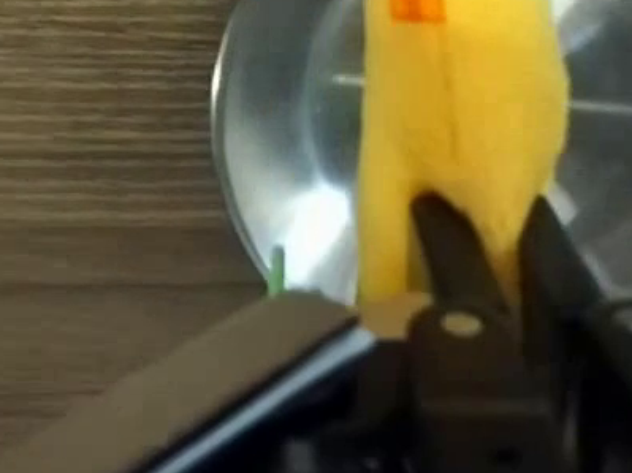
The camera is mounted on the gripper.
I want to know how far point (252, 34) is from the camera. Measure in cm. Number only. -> 26.9
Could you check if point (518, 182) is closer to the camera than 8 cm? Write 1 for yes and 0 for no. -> 0
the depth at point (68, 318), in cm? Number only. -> 32.2
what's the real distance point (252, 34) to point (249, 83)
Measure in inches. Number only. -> 0.5
